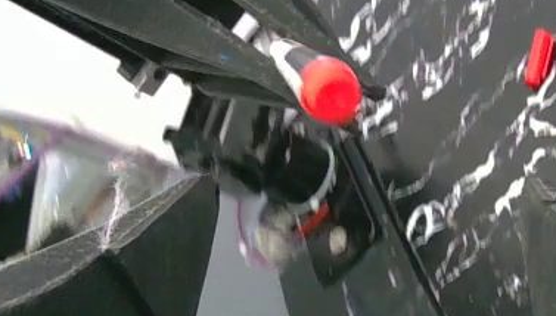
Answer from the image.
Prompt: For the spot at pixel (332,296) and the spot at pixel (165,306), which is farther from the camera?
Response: spot at pixel (332,296)

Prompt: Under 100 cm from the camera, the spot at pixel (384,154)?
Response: yes

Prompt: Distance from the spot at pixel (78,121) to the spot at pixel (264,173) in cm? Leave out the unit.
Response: 14.0

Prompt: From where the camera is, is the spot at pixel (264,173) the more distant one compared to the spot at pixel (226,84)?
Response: yes

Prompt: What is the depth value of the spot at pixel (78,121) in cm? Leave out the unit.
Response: 49.8

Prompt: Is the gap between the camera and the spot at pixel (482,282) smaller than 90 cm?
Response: yes

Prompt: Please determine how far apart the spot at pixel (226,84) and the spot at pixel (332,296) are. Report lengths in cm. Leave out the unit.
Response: 31.1

